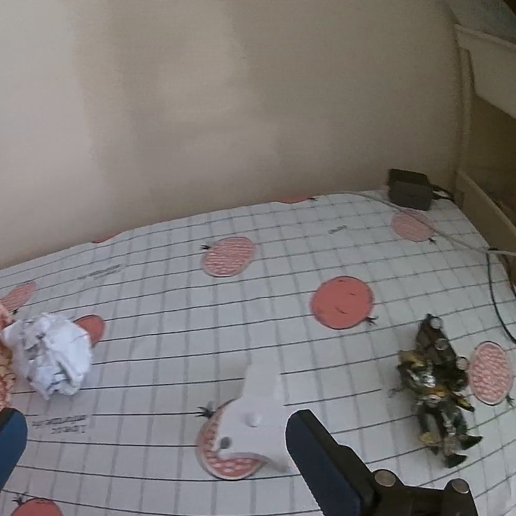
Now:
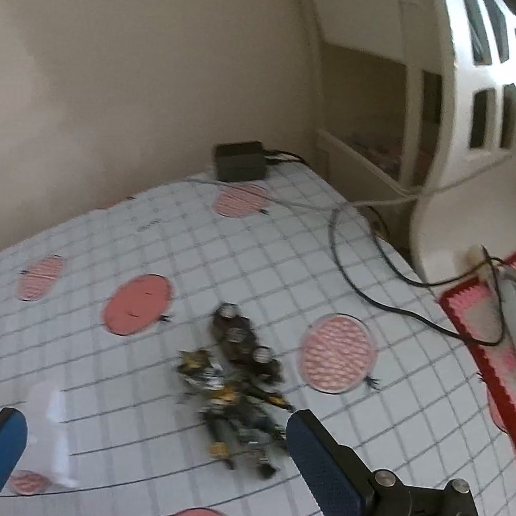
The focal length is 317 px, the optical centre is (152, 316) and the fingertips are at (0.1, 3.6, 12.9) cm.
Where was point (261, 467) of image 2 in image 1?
[449, 457]
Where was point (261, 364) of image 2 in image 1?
[461, 371]
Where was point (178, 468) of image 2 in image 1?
[388, 455]
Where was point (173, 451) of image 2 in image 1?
[385, 439]
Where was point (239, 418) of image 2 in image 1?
[446, 412]
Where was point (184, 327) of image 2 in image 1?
[387, 330]
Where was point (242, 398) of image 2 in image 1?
[449, 396]
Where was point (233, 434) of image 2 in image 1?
[438, 425]
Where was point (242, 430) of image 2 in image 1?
[448, 422]
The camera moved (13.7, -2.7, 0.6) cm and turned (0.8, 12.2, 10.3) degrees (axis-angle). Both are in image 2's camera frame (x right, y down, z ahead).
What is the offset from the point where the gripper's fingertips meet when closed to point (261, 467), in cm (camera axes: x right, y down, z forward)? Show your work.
Same point in image 1: (449, 457)
Lens distortion: too large to triangulate
Estimated depth ≈ 17.5 cm
Right of the camera ≈ 6.9 cm
Down from the camera ≈ 9.5 cm
From the fingertips = (right, down, depth) - fingertips = (6.9, 9.5, 17.5) - (0.1, 3.6, 12.9) = (6.8, 5.9, 4.6) cm
Is that point where the fingertips would close? no
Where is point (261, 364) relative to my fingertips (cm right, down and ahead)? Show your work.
Same point in image 1: (461, 371)
Lens distortion: too large to triangulate
Estimated depth ≈ 19.5 cm
Right of the camera ≈ 7.1 cm
Down from the camera ≈ 3.0 cm
From the fingertips = (right, down, depth) - fingertips = (7.1, 3.0, 19.5) - (0.1, 3.6, 12.9) = (7.0, -0.6, 6.6) cm
Is that point where the fingertips would close? no
